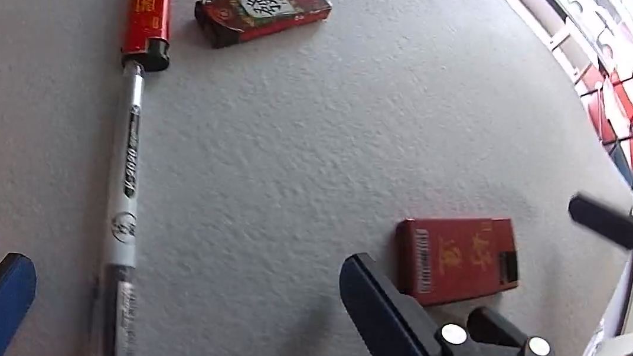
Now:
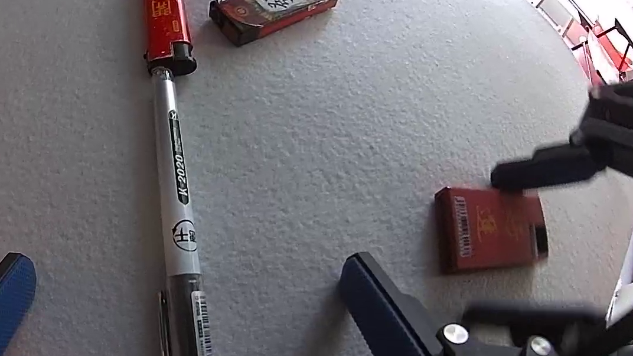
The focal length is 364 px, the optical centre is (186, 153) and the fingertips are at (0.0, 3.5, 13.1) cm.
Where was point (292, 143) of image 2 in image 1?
[252, 151]
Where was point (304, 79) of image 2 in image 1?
[277, 88]
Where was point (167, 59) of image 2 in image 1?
[141, 55]
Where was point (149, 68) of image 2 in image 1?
[123, 61]
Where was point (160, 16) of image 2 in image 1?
[142, 12]
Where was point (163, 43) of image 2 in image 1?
[140, 39]
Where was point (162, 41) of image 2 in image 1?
[139, 36]
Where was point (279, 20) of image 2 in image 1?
[261, 26]
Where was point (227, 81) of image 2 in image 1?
[198, 82]
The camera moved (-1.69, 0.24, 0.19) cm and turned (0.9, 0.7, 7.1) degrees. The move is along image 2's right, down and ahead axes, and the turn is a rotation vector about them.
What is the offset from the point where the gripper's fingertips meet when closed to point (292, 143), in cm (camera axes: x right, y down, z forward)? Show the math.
In image 1: (252, 151)
Lens distortion: small
Without the rotation = (252, 151) rotated by (-0.9, -0.7, -7.1) degrees = (247, 149)
Parallax in x = 247 - 292 = -45 px
Pixels from centre = 247 - 186 = 61 px
Depth = (focal length * move right - pixels from centre * move ahead) / parallax = (364 * (-1.69) - 61 * 0.19) / (-45) = (-615.16 - 11.59) / (-45) = -626.75 / (-45) = 13.9 cm
Right of the camera ~ 4.2 cm
Down from the camera ~ -0.4 cm
Offset = (right, down, depth) - fingertips = (4.2, -0.4, 13.9) - (0.0, 3.5, 13.1) = (4.2, -3.9, 0.8) cm
Between the fingers? no
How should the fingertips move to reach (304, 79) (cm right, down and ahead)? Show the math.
In image 1: (277, 88)
Lens distortion: too large to triangulate
Depth by eye ~ 14.2 cm
Right of the camera ~ 4.8 cm
Down from the camera ~ -3.1 cm
Offset = (right, down, depth) - fingertips = (4.8, -3.1, 14.2) - (0.0, 3.5, 13.1) = (4.8, -6.6, 1.1) cm
Between the fingers? no
